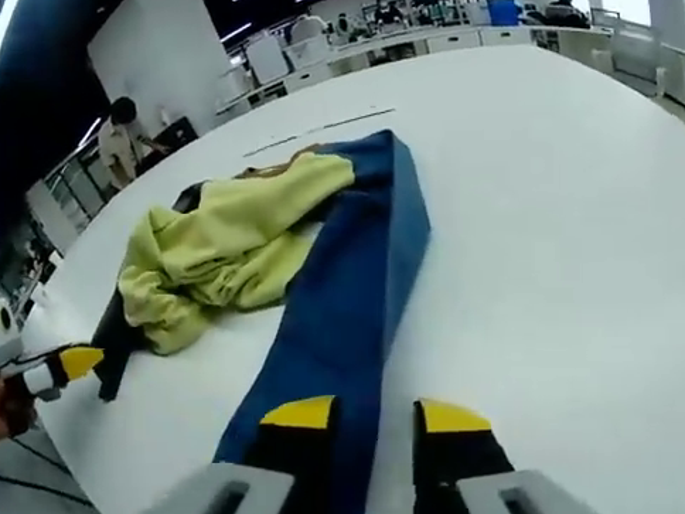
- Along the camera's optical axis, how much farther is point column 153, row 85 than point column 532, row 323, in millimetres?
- around 1935 mm
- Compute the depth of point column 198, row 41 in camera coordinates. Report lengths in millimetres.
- around 2230 mm
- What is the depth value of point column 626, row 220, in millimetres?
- around 133 mm
